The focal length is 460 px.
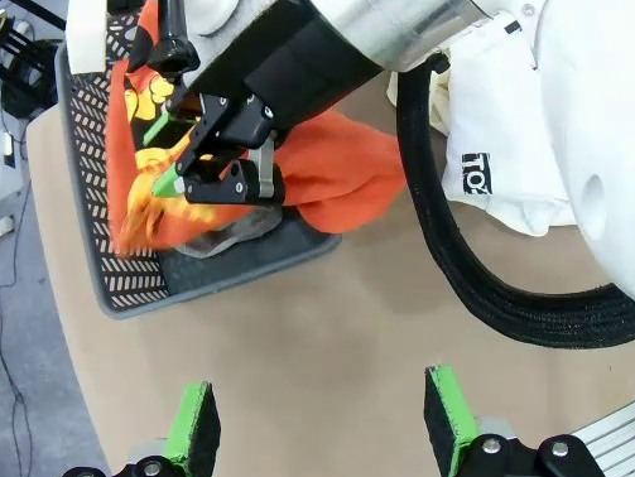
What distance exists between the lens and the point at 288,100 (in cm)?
20.4

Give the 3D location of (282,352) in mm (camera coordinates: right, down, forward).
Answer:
(-37, 119, 467)

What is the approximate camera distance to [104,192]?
422mm

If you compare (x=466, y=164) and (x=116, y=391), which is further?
(x=116, y=391)

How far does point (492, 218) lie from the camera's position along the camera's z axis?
451mm

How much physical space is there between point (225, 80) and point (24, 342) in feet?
5.662

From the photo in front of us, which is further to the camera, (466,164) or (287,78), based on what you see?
(466,164)

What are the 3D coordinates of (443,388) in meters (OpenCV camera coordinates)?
(0.037, 0.043, 0.124)

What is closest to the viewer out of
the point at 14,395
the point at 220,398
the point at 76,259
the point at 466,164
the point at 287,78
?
the point at 287,78

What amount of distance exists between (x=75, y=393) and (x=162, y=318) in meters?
1.250

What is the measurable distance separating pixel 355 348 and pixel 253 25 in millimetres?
352

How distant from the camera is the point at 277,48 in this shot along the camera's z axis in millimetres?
189

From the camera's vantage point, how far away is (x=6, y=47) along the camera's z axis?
0.927 metres

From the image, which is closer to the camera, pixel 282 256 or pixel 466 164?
pixel 466 164

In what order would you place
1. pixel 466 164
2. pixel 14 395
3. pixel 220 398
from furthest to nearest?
pixel 14 395, pixel 220 398, pixel 466 164

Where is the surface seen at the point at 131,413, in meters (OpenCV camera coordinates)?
(-0.219, 0.206, 0.483)

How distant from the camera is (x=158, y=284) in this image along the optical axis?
0.474 meters

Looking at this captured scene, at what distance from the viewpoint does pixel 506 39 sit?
38.8 centimetres

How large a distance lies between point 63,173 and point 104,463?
1308 millimetres

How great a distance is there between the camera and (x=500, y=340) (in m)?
0.437

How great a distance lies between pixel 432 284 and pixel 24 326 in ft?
5.346

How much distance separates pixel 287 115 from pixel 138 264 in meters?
0.299

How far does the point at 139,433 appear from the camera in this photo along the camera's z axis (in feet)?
1.572
